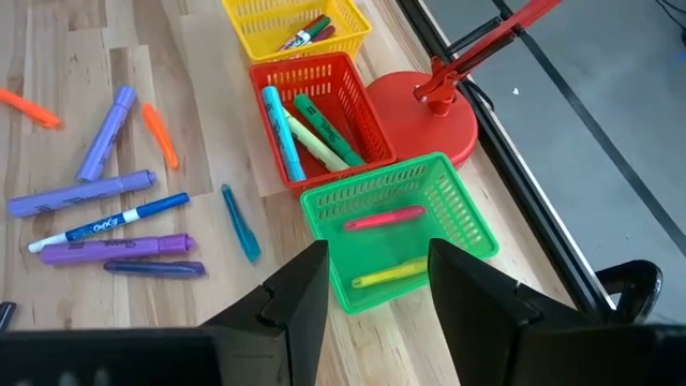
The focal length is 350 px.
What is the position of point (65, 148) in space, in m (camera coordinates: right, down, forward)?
(-0.298, -0.046, 0.358)

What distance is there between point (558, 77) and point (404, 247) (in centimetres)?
191.8

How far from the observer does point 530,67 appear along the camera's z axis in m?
1.825

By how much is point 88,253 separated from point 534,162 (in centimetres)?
163.6

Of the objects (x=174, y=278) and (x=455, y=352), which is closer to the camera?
(x=455, y=352)

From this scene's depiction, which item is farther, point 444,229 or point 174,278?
point 444,229

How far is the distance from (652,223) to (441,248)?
1.894 m

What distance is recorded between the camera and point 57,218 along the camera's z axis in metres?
0.325

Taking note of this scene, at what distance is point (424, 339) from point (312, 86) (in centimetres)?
30.2

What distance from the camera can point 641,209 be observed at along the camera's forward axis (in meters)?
1.506

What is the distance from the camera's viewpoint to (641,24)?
7.070 feet

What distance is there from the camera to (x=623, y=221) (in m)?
1.463

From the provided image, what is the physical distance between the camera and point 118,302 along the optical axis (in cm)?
30.0

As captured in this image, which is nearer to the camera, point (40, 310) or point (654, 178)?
point (40, 310)

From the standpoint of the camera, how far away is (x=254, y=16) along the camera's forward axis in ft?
1.452

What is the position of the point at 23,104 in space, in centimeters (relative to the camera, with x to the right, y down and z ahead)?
(-34.9, -9.3, 36.4)

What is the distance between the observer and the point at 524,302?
65mm

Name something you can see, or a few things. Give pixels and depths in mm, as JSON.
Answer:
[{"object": "green bin", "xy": [430, 209], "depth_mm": 375}]
